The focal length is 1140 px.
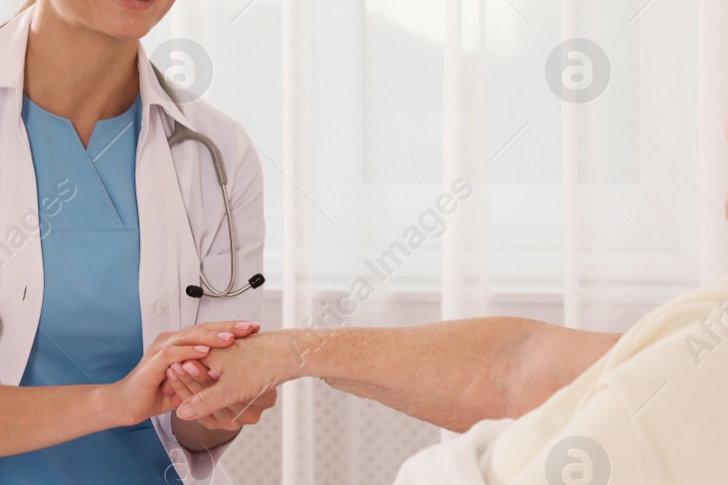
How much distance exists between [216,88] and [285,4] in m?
0.28

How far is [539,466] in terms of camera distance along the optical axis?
0.80 meters

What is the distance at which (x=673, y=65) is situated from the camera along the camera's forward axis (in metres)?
2.46

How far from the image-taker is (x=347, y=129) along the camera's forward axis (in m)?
2.59

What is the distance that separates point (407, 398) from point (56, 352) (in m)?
0.55

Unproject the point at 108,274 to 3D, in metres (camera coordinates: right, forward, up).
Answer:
(-0.37, 1.66, -0.05)

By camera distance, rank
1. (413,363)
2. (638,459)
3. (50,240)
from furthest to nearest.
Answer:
(50,240)
(413,363)
(638,459)

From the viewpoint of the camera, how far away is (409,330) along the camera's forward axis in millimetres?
1417

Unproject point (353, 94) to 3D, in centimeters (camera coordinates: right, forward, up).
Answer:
(-2, 259, 34)

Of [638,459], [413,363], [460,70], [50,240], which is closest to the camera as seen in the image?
[638,459]

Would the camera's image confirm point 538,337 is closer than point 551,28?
Yes

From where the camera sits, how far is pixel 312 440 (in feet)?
8.40

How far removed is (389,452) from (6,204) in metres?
1.27

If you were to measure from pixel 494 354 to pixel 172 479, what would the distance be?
56 cm

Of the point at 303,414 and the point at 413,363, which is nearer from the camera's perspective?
the point at 413,363

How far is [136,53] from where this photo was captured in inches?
68.9

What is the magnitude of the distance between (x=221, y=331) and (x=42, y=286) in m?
0.30

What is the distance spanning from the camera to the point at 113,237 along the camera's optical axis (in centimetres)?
167

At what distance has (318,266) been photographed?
8.68 ft

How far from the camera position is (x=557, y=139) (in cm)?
254

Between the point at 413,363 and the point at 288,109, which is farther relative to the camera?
the point at 288,109

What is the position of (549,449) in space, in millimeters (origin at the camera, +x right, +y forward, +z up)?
(135, 818, -151)

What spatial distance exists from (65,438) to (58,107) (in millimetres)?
528
